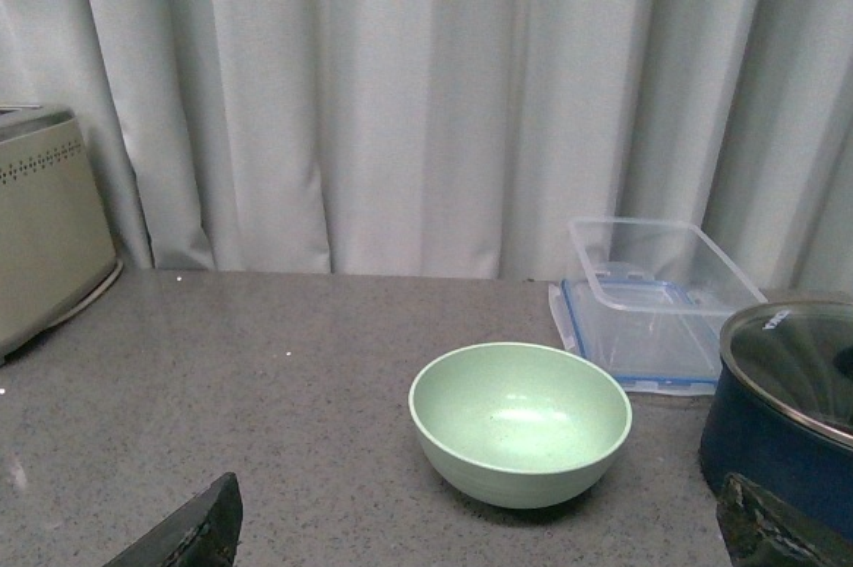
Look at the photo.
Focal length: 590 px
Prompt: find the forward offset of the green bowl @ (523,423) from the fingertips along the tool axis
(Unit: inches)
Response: 10.3 in.

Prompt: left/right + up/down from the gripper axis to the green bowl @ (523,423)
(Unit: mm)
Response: 64 mm to the right; 179 mm down.

